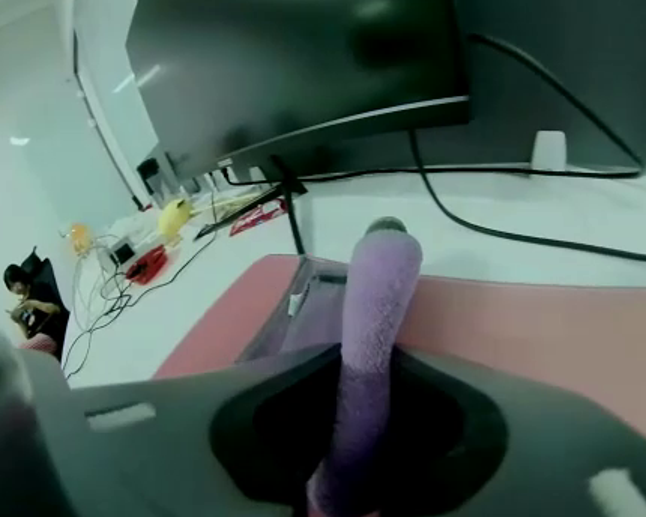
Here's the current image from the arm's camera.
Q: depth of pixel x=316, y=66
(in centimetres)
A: The depth is 14.4 centimetres.
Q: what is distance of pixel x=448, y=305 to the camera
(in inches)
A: About 5.7 inches.
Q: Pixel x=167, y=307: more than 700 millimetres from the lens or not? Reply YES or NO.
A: NO
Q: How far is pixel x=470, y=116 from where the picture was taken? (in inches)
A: Somewhere near 4.1 inches.
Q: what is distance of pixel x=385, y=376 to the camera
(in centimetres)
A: Maybe 9.7 centimetres.
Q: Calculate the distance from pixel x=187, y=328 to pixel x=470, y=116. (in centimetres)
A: Roughly 33.9 centimetres.
